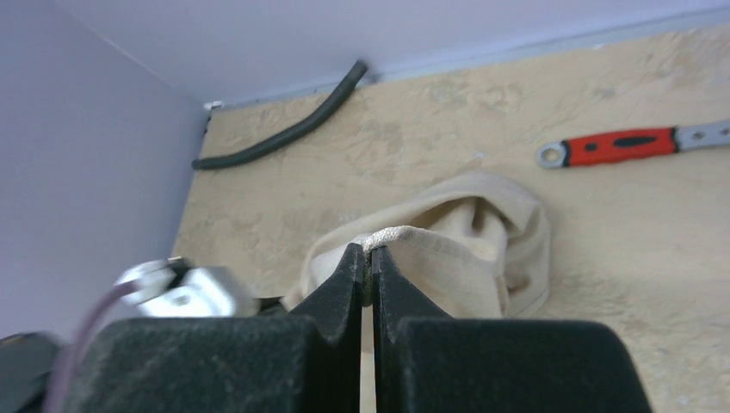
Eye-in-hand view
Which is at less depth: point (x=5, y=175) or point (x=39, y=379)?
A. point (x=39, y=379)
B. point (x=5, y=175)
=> A.
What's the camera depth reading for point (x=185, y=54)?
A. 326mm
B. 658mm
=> B.
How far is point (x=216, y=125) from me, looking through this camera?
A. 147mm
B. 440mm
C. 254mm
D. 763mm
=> D.
